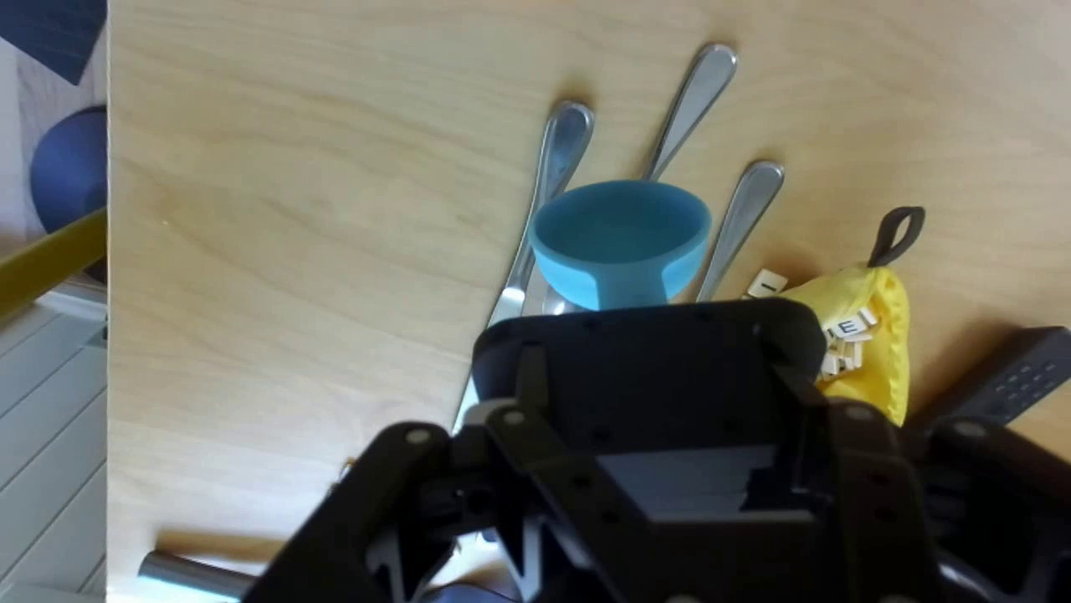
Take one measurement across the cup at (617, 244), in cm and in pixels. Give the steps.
Physical span ≈ 6.0 cm
Endpoints: (533, 251), (706, 237)
Span in pixels = √((706 - 533)² + (251 - 237)²) = 174 px
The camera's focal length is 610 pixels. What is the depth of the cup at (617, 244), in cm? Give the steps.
Distance from the camera = focal length · physical span / span in pixels = 610 · 6.0 / 174 = 21.0 cm
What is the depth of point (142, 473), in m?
0.445
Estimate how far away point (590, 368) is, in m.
0.151
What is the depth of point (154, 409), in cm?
41.9
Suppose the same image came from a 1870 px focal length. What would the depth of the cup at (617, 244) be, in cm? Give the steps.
Distance from the camera = focal length · physical span / span in pixels = 1870 · 6.0 / 174 = 64.5 cm
